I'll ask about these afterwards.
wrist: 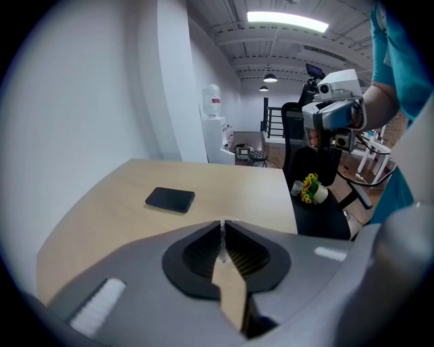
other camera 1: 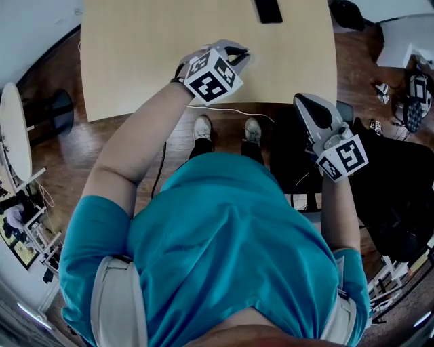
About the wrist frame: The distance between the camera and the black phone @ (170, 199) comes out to 29 cm.
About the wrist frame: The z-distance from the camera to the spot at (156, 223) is 23 cm.
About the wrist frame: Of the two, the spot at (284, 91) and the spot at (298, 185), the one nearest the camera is the spot at (298, 185).
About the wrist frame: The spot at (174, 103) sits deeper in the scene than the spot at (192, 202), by 44 cm.
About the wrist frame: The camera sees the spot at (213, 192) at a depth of 31 cm.
